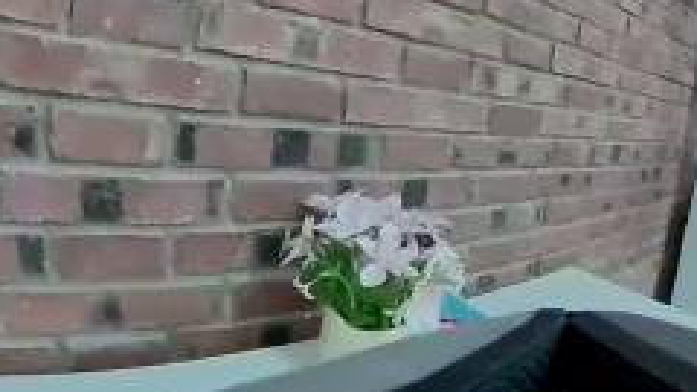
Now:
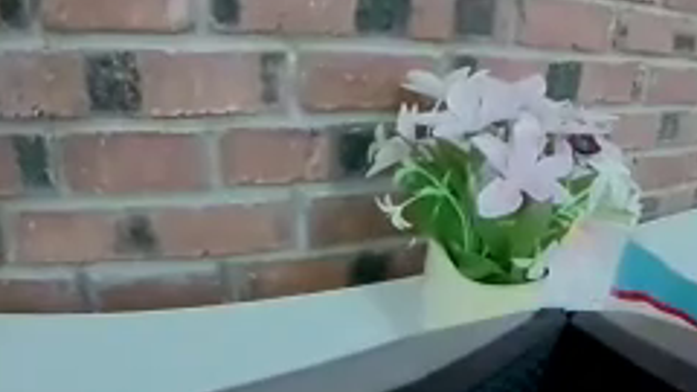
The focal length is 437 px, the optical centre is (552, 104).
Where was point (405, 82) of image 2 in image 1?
[305, 201]
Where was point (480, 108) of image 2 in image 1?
[359, 219]
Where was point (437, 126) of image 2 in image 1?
[329, 231]
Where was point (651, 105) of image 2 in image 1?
[483, 206]
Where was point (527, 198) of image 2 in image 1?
[390, 275]
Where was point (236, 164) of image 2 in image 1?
[185, 258]
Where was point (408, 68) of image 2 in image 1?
[307, 190]
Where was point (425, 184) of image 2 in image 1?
[323, 269]
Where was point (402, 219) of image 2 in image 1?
[308, 293]
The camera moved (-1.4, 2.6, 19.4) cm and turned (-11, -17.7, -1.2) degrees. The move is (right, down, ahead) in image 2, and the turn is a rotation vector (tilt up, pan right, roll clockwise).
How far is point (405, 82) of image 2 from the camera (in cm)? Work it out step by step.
Match in image 1: (305, 201)
Lens distortion: too large to triangulate
Depth: about 33.7 cm
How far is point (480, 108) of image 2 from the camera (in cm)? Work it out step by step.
Match in image 1: (359, 219)
Lens distortion: too large to triangulate
Depth: about 27.3 cm
